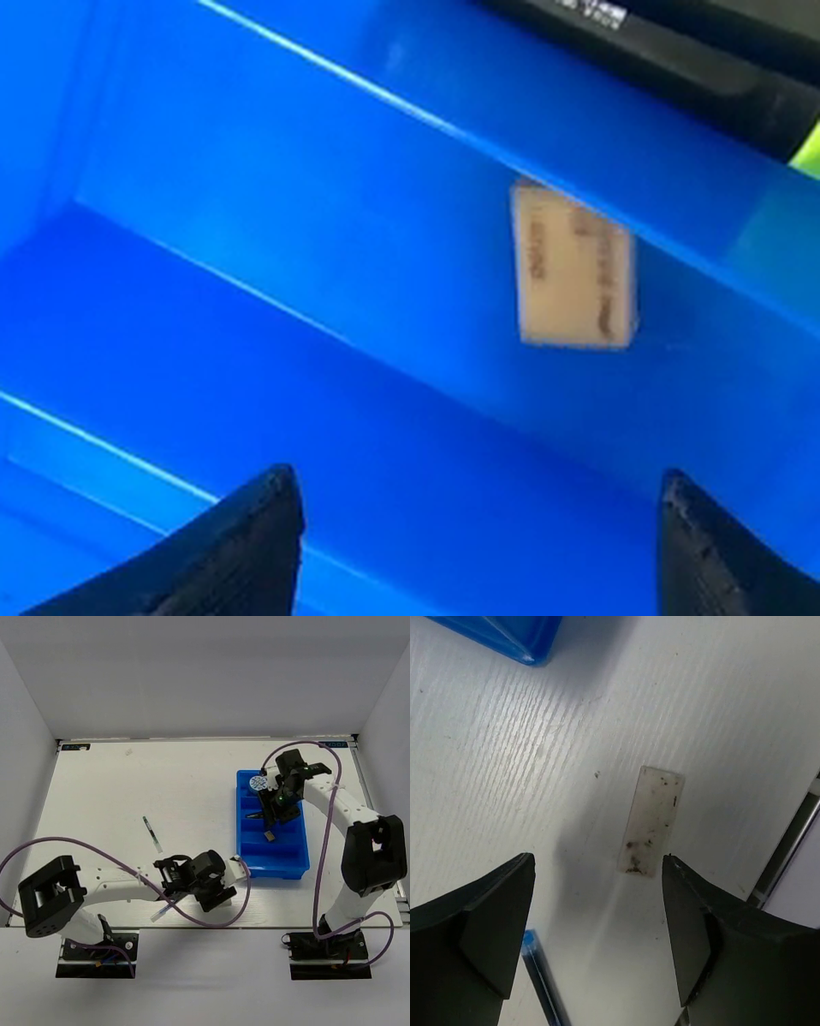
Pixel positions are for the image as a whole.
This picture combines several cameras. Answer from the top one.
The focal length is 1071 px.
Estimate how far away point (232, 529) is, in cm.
11.7
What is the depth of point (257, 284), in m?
0.228
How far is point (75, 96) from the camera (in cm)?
19.5
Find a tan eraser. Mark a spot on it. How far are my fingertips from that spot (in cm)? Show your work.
Where the fingertips would meet: pixel (475, 489), depth ~ 14.9 cm
Tan eraser: pixel (568, 268), depth ~ 19.8 cm
Forward = object depth - fingertip depth = 19.8 - 14.9 = 4.9 cm
Right of the fingertips ~ 1.5 cm
Down from the fingertips ~ -3.5 cm
Distance = sqrt(forward**2 + right**2 + down**2) = sqrt(4.9**2 + 1.5**2 + (-3.5)**2) = 6.2 cm
